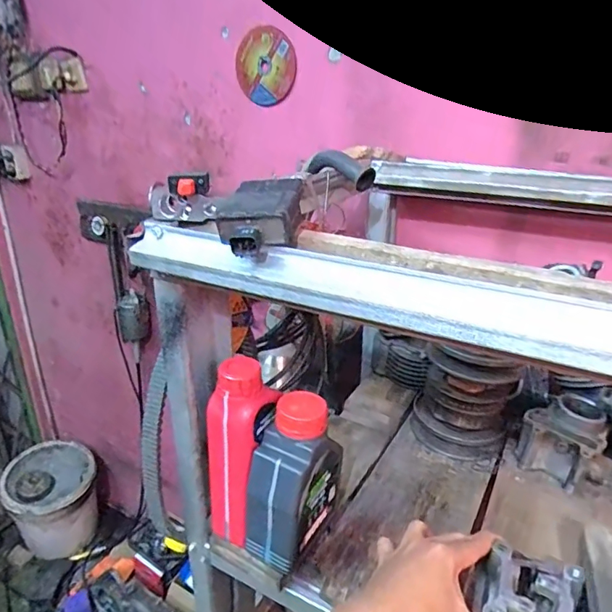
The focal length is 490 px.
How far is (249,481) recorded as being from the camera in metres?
0.519

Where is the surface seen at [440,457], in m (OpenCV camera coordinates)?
(0.200, 0.226, 0.731)

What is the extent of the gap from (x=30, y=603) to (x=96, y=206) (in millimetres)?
1263

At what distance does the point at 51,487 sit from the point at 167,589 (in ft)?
1.653

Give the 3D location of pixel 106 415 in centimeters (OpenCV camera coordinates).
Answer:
(-71.4, 39.2, 176.6)

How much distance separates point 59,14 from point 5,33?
0.145 m

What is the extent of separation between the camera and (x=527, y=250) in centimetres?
90.0

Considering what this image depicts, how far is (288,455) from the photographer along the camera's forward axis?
50.2 centimetres

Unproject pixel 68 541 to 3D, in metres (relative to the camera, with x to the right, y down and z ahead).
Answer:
(-0.841, 0.834, 1.743)

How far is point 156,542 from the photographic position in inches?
64.77

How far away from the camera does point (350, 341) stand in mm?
1032

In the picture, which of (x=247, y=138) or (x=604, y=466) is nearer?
(x=604, y=466)

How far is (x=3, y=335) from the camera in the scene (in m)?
1.639

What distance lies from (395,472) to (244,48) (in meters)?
0.836

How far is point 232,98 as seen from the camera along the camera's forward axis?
1.046 m

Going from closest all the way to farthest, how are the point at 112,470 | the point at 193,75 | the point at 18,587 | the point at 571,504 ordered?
the point at 571,504
the point at 193,75
the point at 18,587
the point at 112,470

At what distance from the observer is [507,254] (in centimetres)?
92.3

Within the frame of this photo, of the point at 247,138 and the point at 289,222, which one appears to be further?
the point at 247,138

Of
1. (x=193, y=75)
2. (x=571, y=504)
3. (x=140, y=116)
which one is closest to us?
(x=571, y=504)

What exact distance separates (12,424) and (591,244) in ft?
6.127

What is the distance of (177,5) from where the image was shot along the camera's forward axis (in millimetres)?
962

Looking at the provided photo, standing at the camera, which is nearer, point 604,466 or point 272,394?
point 272,394

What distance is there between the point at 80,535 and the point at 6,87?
1.452 m
